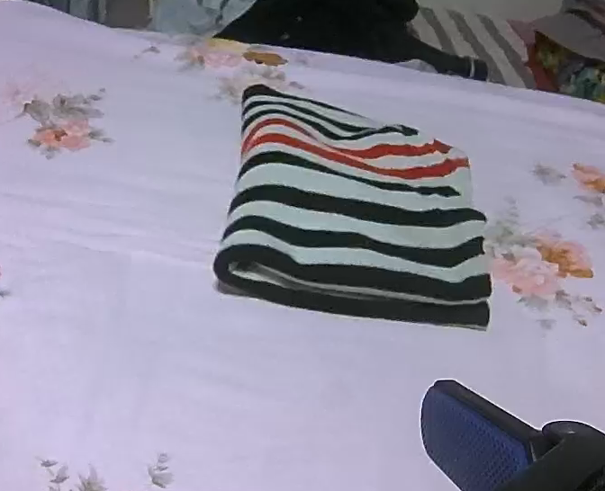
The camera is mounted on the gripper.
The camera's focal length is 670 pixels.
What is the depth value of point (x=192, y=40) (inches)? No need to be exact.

34

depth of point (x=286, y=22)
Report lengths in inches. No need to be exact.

58

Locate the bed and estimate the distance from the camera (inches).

(x=42, y=349), 17 inches

